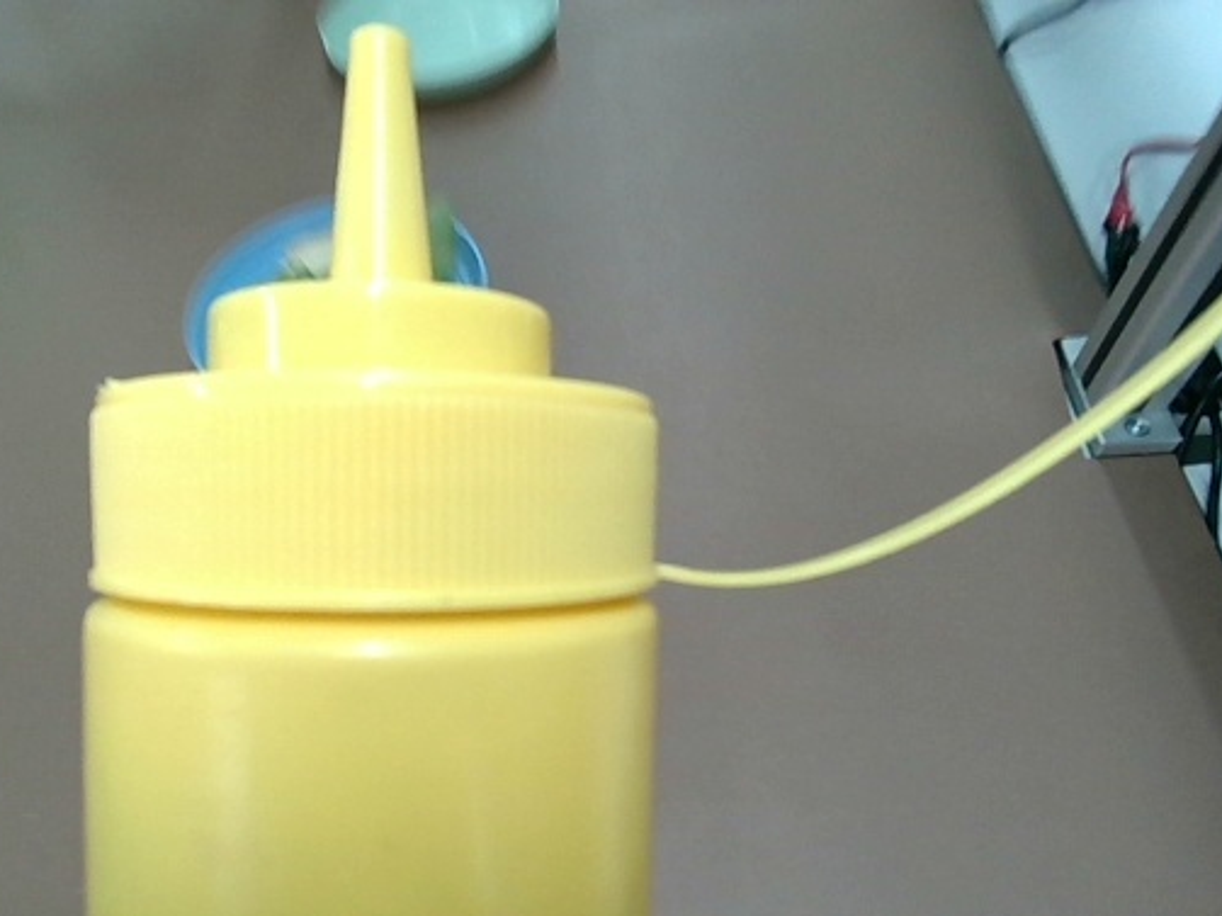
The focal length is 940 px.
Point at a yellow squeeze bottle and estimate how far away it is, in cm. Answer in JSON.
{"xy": [368, 625], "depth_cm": 8.1}
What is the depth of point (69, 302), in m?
0.682
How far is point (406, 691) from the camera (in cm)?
8.1
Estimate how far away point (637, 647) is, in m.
0.095
